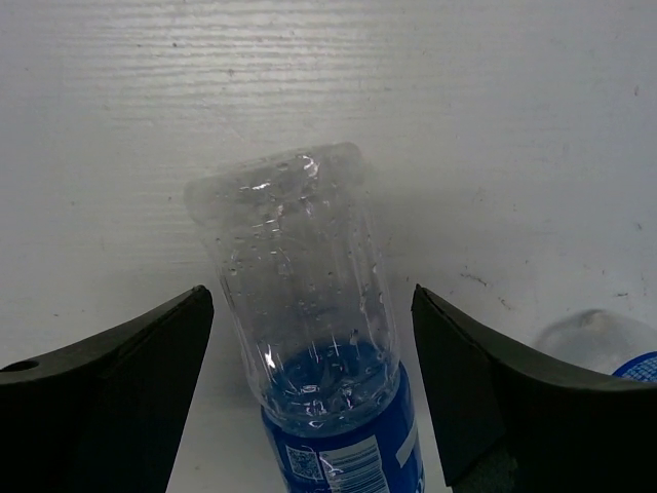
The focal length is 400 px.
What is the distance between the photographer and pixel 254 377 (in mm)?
197

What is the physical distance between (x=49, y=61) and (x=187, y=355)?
13.1 centimetres

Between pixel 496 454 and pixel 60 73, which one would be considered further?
pixel 60 73

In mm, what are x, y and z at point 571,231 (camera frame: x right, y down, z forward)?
(121, -11, 200)

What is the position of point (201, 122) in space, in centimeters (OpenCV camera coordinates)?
(-5.4, -5.5, 17.0)

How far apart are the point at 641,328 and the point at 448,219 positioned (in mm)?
132

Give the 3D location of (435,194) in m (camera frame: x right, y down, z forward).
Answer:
(0.050, -0.027, 0.188)

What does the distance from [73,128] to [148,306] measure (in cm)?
8.3

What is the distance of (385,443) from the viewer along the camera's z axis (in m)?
0.151

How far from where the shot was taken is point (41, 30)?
0.155 m

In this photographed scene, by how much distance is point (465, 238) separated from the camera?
0.195m

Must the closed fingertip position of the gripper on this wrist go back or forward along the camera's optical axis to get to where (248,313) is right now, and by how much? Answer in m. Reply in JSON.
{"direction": "forward", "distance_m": 0.033}

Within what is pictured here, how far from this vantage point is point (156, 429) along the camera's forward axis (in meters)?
0.102

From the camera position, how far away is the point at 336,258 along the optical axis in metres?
0.184

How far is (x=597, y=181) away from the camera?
19.4 centimetres

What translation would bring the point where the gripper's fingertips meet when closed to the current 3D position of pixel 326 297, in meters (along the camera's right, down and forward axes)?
(0.005, 0.004, 0.036)

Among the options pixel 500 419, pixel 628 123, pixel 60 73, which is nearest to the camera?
pixel 500 419

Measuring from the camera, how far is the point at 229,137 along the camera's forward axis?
0.564ft

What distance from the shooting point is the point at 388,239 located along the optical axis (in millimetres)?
191

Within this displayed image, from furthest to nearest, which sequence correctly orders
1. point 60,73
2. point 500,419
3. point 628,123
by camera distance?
point 628,123, point 60,73, point 500,419

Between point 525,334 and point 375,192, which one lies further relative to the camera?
point 525,334

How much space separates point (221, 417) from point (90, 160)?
138 mm

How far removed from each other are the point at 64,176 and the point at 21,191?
0.064 feet

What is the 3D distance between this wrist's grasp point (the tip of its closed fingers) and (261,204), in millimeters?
52

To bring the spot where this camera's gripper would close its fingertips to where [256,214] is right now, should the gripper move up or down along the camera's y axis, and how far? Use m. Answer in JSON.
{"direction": "up", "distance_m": 0.034}

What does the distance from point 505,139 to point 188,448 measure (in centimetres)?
22.2

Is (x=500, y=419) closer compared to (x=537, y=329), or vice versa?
(x=500, y=419)
